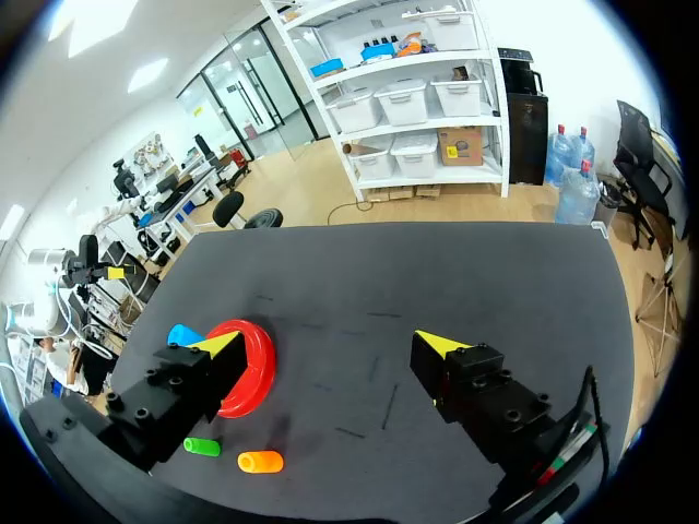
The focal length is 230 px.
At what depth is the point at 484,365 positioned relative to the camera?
0.06 meters

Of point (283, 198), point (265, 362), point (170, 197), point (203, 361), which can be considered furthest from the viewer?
point (283, 198)

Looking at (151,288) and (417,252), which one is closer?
(417,252)

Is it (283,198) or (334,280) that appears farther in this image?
(283,198)

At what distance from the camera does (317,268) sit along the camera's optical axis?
405mm

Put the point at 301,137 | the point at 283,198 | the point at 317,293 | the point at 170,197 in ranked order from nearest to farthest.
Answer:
the point at 317,293 < the point at 170,197 < the point at 283,198 < the point at 301,137

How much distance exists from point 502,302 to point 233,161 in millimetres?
4403

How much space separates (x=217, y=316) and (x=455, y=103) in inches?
55.66

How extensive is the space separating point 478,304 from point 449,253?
0.309ft

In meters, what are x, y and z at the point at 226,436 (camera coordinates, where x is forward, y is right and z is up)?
(0.237, -0.164, -0.272)

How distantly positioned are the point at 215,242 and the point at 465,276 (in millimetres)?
665

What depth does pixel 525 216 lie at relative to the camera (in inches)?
42.36

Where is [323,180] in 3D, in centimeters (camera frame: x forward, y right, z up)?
(230.9, -13.0, 77.2)

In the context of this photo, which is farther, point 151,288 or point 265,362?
point 151,288

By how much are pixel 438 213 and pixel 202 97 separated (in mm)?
4939

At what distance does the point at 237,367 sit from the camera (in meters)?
0.09

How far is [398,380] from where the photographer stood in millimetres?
230

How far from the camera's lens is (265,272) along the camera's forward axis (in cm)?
45.2

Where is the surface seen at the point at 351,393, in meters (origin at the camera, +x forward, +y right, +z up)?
(0.239, 0.018, -0.164)

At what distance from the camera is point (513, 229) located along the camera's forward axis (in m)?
0.29

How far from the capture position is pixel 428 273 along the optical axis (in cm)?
31.0

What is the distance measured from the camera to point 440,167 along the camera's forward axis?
143.1 centimetres

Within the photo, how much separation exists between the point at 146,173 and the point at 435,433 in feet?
17.31
